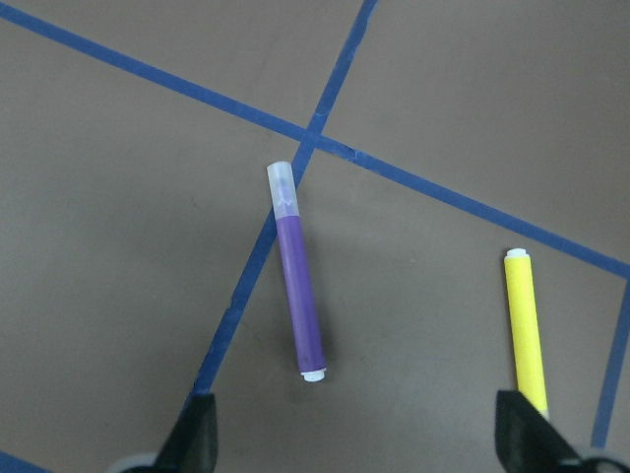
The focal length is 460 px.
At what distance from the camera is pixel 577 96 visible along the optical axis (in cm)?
30.0

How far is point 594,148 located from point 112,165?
11.66 inches

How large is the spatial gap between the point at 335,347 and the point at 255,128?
0.448ft

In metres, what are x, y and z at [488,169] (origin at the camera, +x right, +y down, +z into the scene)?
(0.105, -0.042, 0.281)

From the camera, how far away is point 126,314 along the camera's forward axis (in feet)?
0.804

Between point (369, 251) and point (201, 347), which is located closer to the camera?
point (201, 347)

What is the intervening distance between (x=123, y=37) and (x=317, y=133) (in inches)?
5.22

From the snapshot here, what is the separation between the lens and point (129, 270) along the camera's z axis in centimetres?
25.0

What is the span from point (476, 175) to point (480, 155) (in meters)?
0.014

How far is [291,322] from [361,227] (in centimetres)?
6.9

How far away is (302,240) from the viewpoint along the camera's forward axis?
0.258 m

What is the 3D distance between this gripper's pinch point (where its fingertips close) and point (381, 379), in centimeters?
10.4

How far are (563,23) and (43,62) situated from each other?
0.338 meters

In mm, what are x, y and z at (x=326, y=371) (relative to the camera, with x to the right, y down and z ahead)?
(5, 75, 257)

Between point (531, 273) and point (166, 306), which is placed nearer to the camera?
point (166, 306)

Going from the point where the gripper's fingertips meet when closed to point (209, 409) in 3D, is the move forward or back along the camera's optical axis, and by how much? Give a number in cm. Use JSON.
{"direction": "back", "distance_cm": 2.3}

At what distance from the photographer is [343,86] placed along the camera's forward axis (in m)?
0.284

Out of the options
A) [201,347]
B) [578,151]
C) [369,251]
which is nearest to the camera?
[201,347]

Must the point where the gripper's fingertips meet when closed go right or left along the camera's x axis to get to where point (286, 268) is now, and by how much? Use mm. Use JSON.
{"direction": "left", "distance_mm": 30}

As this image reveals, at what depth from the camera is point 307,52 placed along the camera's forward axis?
288 mm

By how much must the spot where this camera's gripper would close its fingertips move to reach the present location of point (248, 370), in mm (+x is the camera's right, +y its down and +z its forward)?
(-51, 15, 92)

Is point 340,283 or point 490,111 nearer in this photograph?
point 340,283

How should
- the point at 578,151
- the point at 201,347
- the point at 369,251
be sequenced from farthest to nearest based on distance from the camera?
1. the point at 578,151
2. the point at 369,251
3. the point at 201,347

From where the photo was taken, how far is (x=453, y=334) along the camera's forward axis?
0.266 m

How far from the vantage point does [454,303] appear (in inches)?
10.55

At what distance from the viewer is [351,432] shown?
0.254m

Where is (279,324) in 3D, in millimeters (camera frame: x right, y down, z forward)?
(-22, 49, 258)
